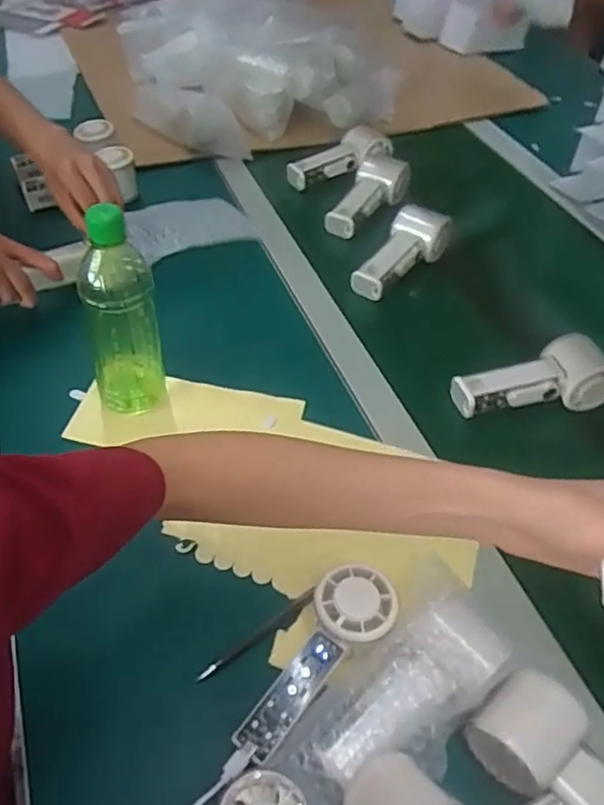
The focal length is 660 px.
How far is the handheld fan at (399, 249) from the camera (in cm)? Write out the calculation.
Opposite edges: (435, 212), (368, 300)
Physical size ≈ 13.5 cm
Size in pixels = √((435 − 368)² + (300 − 212)²) = 111 px
Distance from the camera = focal length × physical size ÷ size in pixels = 660 × 13.5 ÷ 111 = 80.3 cm
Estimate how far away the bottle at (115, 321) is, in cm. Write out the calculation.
Opposite edges: (98, 203), (141, 413)
Physical size ≈ 19.4 cm
Size in pixels = √((141 − 98)² + (413 − 203)²) = 214 px
Distance from the camera = focal length × physical size ÷ size in pixels = 660 × 19.4 ÷ 214 = 59.8 cm
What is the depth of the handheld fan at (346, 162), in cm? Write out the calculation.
Opposite edges: (287, 177), (388, 138)
Physical size ≈ 15.8 cm
Size in pixels = √((388 − 287)² + (177 − 138)²) = 108 px
Distance from the camera = focal length × physical size ÷ size in pixels = 660 × 15.8 ÷ 108 = 96.6 cm
